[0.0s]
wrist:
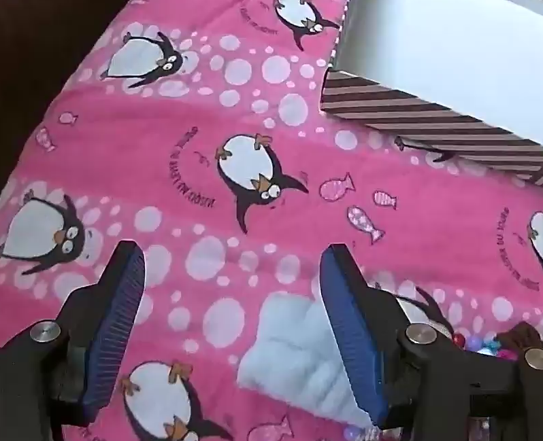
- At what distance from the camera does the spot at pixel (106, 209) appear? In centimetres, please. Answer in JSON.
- {"estimate_cm": 20.7}
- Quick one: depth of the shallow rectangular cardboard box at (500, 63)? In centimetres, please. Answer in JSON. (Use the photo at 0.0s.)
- {"estimate_cm": 28.2}
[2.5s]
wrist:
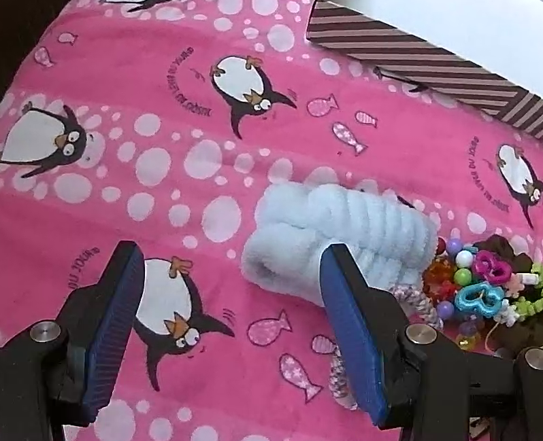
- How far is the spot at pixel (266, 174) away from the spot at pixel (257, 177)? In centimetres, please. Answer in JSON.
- {"estimate_cm": 0.5}
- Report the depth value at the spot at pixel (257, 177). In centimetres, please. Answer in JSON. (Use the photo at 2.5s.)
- {"estimate_cm": 21.2}
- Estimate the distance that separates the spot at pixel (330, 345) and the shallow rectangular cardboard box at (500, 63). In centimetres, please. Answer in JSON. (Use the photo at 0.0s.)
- {"estimate_cm": 26.5}
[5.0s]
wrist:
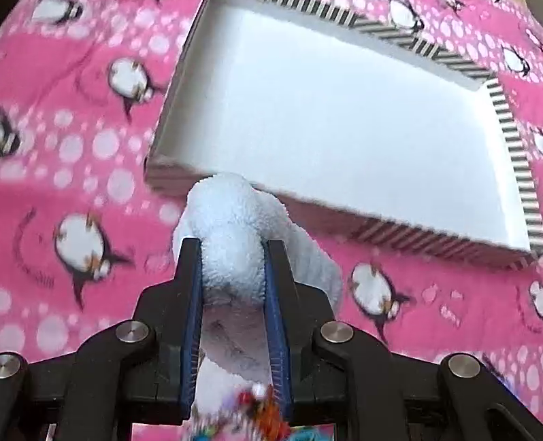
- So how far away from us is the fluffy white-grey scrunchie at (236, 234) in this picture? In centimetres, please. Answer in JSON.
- {"estimate_cm": 11.8}
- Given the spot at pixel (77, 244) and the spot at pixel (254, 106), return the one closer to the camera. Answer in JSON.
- {"estimate": "spot at pixel (77, 244)"}
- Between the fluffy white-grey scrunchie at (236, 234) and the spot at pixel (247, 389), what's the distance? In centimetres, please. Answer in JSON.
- {"estimate_cm": 14.6}
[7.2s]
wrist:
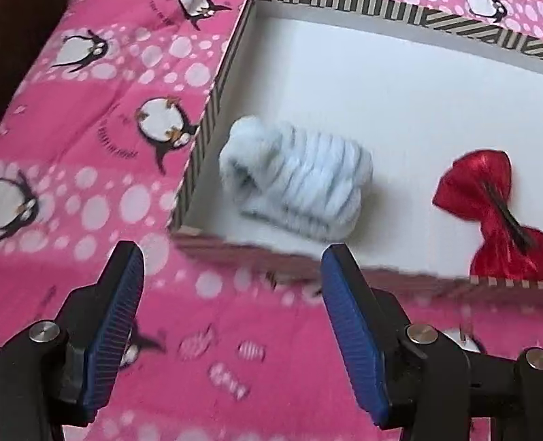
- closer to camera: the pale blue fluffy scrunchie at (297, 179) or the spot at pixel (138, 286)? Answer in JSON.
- {"estimate": "spot at pixel (138, 286)"}
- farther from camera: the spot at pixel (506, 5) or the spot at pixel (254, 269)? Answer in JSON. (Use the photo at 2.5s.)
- {"estimate": "spot at pixel (506, 5)"}
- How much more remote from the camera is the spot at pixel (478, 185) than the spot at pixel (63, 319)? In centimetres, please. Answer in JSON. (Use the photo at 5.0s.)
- {"estimate_cm": 15.3}
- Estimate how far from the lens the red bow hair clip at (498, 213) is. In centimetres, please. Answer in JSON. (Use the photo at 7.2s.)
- {"estimate_cm": 23.0}
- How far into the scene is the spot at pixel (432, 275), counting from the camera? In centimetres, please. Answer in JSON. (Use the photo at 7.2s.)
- {"estimate_cm": 19.2}
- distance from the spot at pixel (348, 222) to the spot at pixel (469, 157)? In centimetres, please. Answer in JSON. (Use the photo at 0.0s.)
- {"estimate_cm": 9.0}
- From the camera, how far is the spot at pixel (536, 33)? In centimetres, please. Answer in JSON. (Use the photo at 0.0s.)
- {"estimate_cm": 30.7}
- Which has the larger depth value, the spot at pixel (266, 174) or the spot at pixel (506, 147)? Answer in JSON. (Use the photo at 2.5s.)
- {"estimate": "spot at pixel (506, 147)"}
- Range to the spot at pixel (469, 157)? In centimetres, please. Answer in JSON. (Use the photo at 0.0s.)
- {"estimate_cm": 23.4}
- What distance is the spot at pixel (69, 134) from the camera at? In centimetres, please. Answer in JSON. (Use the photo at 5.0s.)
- {"estimate_cm": 26.0}
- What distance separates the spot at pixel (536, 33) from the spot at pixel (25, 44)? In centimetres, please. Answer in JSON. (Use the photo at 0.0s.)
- {"estimate_cm": 49.4}
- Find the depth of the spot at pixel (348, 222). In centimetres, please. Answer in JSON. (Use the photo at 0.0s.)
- {"estimate_cm": 21.8}
